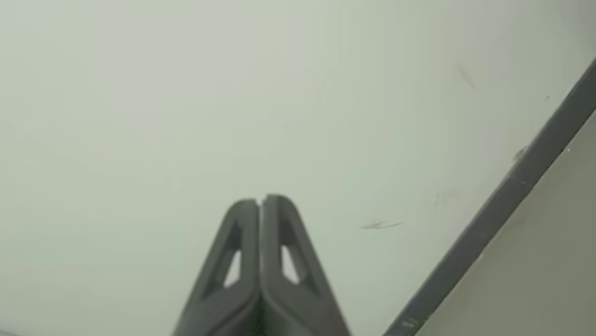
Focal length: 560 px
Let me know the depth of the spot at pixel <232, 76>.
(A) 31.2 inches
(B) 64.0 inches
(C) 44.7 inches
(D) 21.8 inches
(A) 31.2 inches
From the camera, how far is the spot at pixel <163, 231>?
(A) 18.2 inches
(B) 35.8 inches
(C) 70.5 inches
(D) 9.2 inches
(B) 35.8 inches
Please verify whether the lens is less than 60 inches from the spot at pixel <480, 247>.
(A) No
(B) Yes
(B) Yes
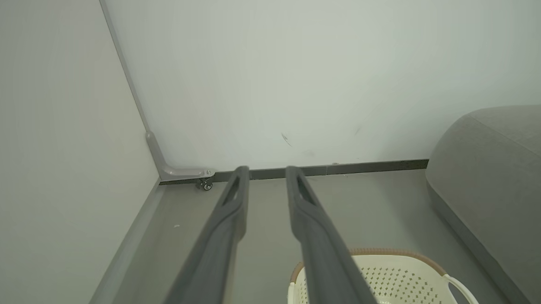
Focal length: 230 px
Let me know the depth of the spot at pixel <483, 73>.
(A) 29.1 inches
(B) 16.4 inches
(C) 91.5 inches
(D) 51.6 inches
(A) 29.1 inches
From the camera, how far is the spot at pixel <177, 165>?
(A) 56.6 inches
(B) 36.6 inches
(B) 36.6 inches
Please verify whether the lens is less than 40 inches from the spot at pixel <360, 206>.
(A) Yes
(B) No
(A) Yes
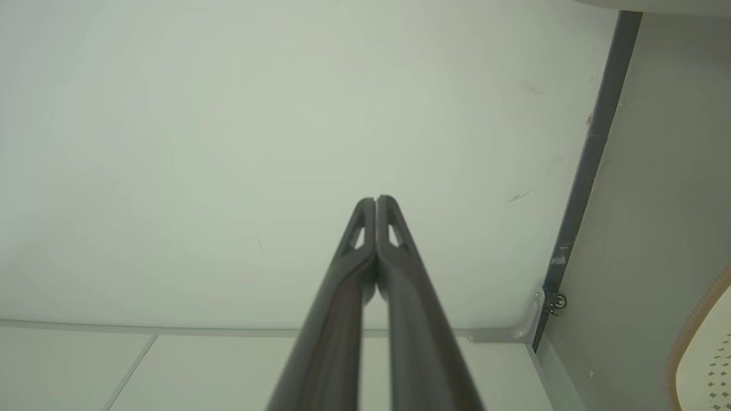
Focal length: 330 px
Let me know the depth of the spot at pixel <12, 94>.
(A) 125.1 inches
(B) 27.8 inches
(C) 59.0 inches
(B) 27.8 inches
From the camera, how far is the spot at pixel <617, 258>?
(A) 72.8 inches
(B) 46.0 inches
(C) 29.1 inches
(C) 29.1 inches
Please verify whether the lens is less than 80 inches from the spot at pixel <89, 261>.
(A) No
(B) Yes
(B) Yes
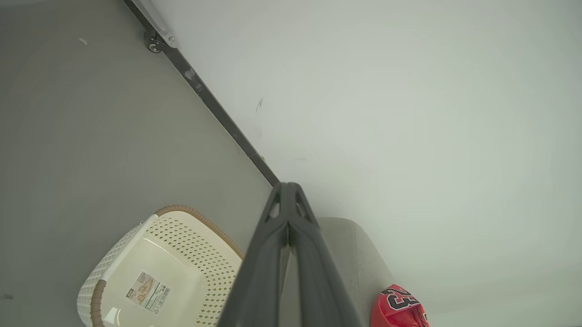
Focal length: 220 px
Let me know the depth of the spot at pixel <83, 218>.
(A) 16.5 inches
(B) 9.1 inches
(A) 16.5 inches
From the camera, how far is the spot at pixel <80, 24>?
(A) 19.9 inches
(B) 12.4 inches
(A) 19.9 inches
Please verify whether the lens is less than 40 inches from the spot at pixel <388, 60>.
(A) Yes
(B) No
(A) Yes
